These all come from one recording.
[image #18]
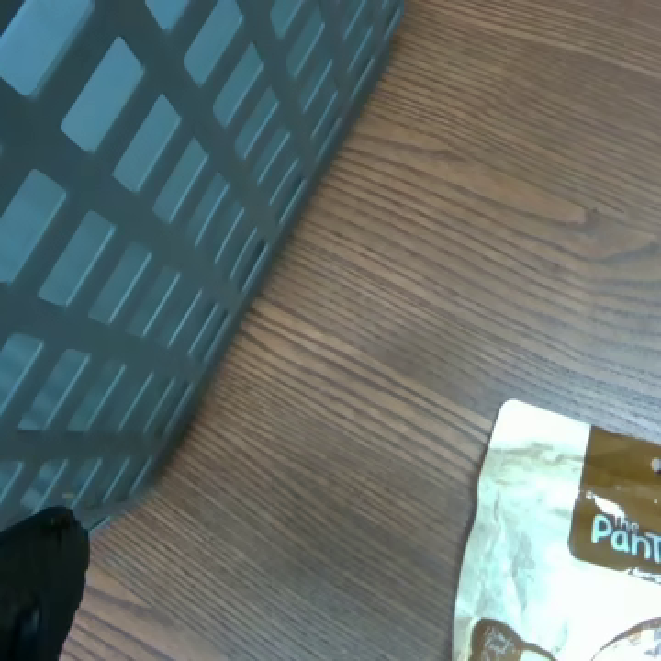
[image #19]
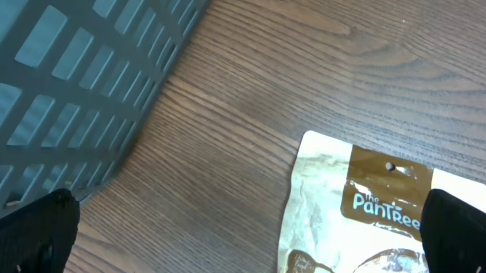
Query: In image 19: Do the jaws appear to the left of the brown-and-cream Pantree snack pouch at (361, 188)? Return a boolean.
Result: true
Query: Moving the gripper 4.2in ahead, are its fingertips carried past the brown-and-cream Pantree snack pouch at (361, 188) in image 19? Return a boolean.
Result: false
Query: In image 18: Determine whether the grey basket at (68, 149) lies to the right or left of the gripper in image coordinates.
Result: left
